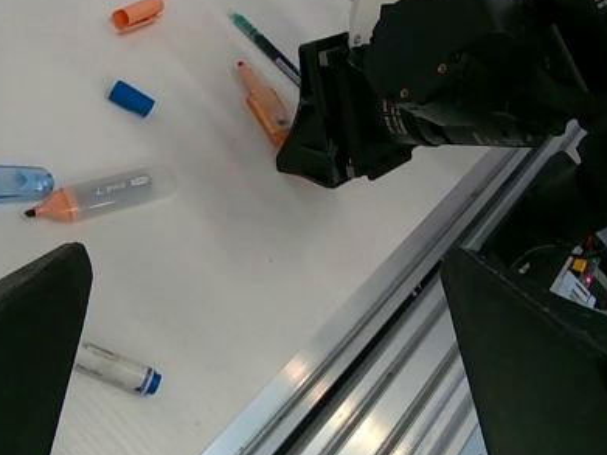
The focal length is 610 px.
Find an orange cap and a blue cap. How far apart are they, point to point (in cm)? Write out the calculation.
Orange cap: at (140, 13), depth ≈ 48.2 cm
Blue cap: at (123, 97), depth ≈ 44.5 cm
Difference across the image ≈ 7.2 cm
Depth difference = 48.2 - 44.5 = 3.7 cm
Distance = sqrt(difference across the image^2 + depth difference^2) = sqrt(7.2^2 + 3.7^2) = 8.1 cm
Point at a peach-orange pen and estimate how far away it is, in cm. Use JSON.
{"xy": [264, 101], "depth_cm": 50.2}
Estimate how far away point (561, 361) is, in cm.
8.7
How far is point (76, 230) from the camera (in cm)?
39.1
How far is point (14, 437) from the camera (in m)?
0.106
